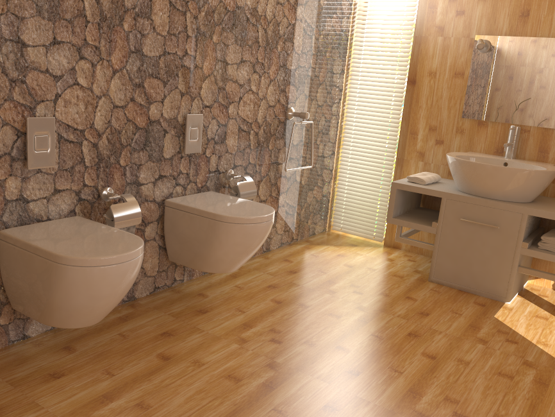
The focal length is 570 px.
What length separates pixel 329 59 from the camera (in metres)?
3.91

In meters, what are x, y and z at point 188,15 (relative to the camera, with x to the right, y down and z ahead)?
(-0.43, -0.93, 2.72)

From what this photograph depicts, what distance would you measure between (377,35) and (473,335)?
7.29ft

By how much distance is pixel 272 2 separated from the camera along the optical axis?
128 inches

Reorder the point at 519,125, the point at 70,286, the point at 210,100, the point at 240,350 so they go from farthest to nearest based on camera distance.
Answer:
1. the point at 519,125
2. the point at 210,100
3. the point at 240,350
4. the point at 70,286

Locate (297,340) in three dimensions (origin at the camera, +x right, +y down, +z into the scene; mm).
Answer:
(89, 604, 2595)

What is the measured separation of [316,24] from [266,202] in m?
1.19

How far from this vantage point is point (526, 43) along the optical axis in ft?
11.5

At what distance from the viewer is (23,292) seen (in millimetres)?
2106

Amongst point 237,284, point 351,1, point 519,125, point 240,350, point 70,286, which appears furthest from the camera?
point 351,1

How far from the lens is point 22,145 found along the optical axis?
214cm

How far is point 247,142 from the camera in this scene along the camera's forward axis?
3.32 metres

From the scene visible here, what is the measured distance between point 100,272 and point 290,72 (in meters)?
2.04

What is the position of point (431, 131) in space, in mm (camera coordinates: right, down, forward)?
(1050, -527, 3913)

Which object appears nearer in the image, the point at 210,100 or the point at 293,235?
the point at 210,100

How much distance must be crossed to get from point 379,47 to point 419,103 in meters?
0.51

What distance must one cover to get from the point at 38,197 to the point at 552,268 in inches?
120

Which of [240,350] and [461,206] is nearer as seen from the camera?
[240,350]

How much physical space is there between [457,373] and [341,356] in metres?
0.49

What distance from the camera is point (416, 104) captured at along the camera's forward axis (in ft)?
12.9

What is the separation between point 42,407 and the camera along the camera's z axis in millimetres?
1922

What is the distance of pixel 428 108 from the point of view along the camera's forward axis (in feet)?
12.8

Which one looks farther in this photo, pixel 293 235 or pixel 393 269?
pixel 293 235
